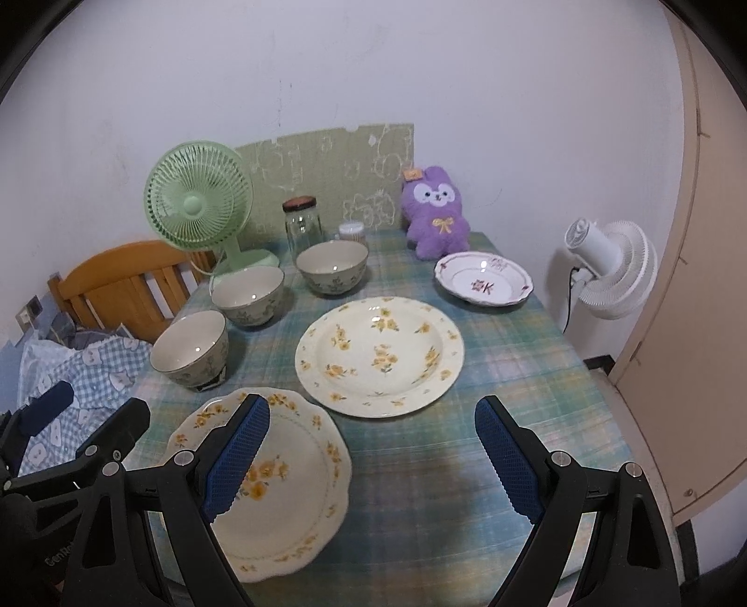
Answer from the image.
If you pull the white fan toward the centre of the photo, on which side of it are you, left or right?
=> left
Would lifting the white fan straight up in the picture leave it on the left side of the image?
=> no
